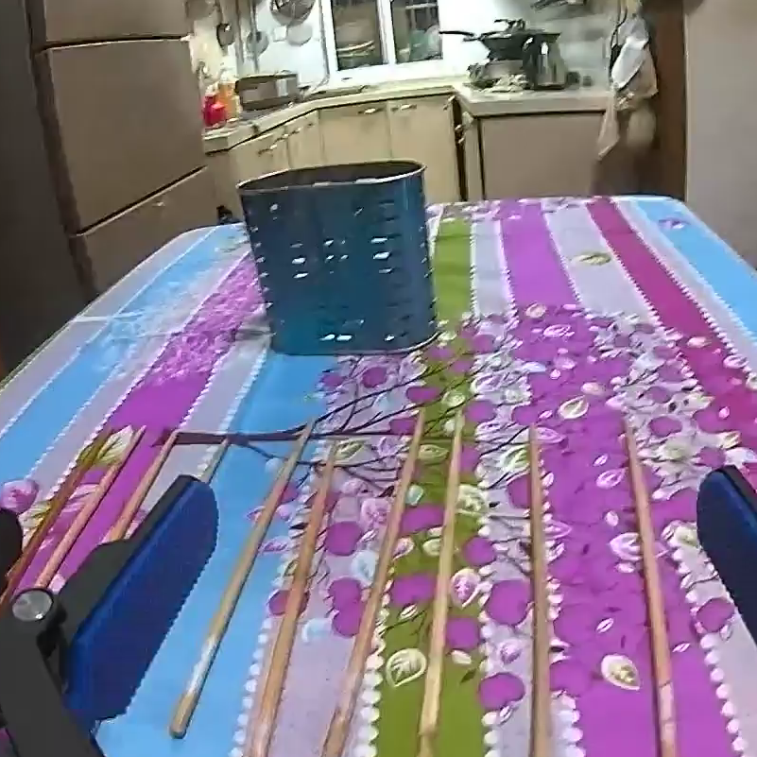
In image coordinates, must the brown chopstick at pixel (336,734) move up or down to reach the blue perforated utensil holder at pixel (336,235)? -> up
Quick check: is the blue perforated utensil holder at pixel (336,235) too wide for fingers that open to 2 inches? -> Yes.
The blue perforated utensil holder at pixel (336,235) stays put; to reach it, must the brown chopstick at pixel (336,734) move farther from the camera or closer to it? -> farther
